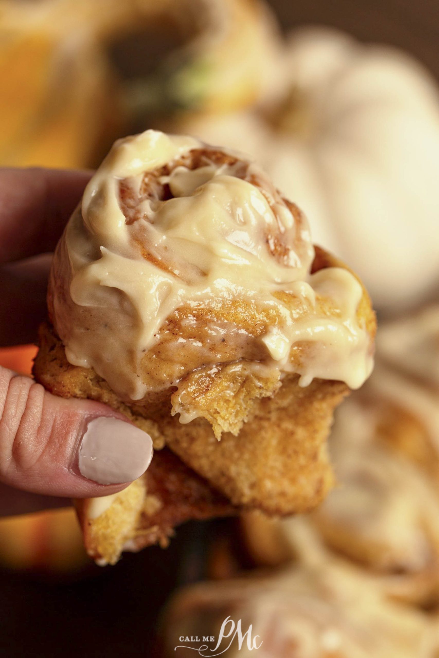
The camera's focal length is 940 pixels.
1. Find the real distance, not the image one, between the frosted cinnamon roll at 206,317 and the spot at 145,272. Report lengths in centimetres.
1.3 cm
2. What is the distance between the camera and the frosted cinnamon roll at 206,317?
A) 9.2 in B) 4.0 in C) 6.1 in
C)
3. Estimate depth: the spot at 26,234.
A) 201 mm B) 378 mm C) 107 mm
A)
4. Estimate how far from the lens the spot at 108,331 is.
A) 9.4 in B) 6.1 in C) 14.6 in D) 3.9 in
B)
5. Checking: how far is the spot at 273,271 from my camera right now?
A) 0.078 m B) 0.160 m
B)
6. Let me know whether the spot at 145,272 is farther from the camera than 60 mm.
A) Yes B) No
A)
